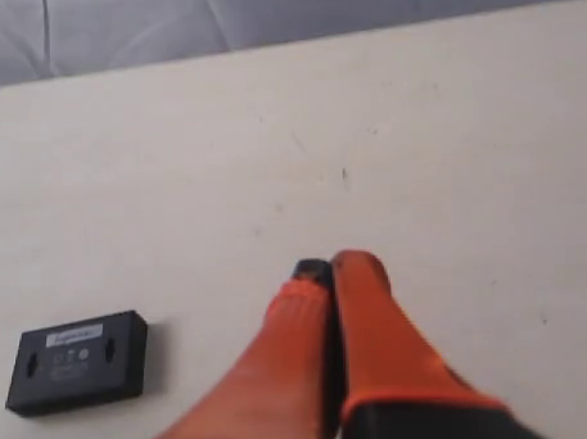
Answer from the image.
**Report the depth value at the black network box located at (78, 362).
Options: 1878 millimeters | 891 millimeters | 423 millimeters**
423 millimeters

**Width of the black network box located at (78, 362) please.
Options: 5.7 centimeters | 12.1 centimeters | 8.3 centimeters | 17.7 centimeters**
5.7 centimeters

